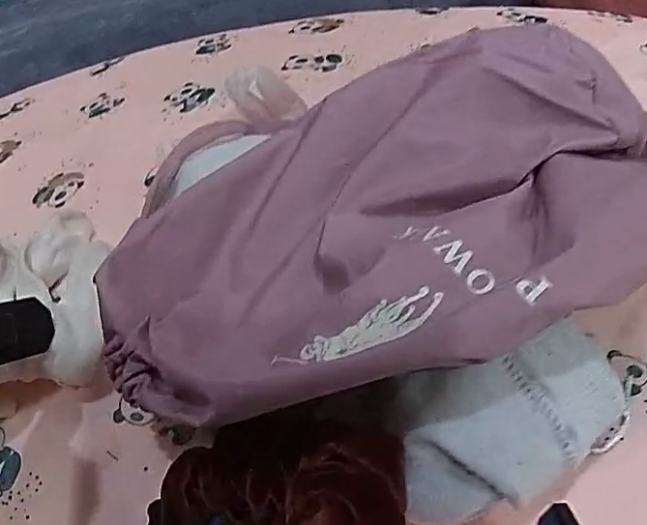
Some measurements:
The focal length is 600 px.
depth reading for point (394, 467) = 12.8 centimeters
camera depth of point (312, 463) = 12.9 centimeters
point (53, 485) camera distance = 17.6 centimeters
